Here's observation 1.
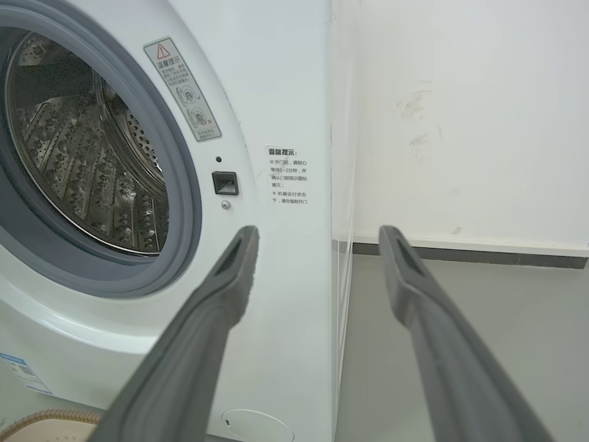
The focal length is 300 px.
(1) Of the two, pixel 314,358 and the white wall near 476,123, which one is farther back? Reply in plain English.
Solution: The white wall near 476,123, by depth.
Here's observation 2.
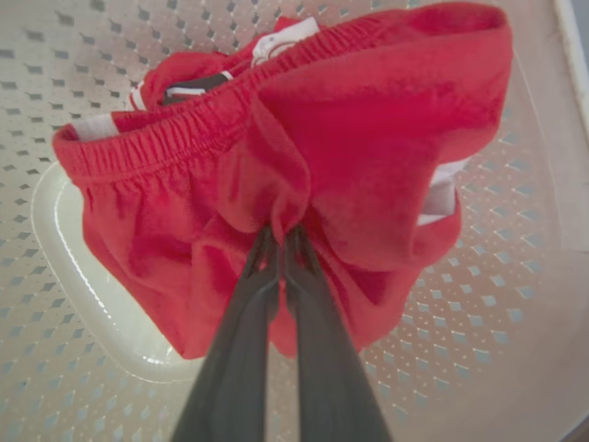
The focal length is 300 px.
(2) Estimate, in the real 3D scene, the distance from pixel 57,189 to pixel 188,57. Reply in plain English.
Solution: Approximately 13.1 cm.
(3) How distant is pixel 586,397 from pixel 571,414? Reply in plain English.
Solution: Approximately 0.9 cm.
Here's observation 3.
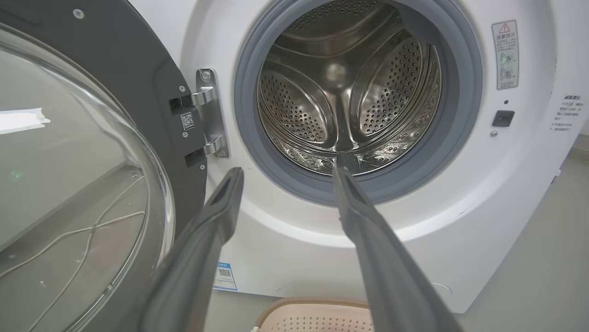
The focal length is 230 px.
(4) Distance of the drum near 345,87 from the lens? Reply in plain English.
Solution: It's about 67.9 cm away.
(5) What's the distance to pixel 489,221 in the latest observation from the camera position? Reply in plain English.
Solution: That's 36.1 cm.
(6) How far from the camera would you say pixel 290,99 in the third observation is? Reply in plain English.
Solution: The camera is 71.6 cm from pixel 290,99 in the third observation.
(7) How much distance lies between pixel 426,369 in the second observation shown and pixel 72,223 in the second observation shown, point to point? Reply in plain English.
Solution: Estimated: 24.5 cm.
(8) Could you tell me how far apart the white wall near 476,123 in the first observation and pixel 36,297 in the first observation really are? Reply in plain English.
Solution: It comes to 93.9 cm.
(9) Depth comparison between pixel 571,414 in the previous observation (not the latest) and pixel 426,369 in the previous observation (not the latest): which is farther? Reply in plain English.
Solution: Pixel 426,369 in the previous observation (not the latest) is deeper.
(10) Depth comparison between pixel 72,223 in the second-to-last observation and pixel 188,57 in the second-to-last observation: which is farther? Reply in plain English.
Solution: Pixel 72,223 in the second-to-last observation is farther.
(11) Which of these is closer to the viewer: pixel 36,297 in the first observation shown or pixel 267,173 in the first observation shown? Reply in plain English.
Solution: Pixel 267,173 in the first observation shown is in front.
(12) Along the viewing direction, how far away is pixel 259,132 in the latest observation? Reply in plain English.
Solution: 37.8 cm, roughly.
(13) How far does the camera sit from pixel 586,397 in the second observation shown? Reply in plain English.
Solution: The camera is 11.9 cm from pixel 586,397 in the second observation shown.
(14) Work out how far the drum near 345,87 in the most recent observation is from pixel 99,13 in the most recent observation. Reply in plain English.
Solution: 59.3 cm
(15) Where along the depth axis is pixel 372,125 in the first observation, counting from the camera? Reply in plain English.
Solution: Looks like 78.3 cm.
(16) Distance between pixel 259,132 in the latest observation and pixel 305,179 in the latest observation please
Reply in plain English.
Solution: They're about 12.1 cm apart.
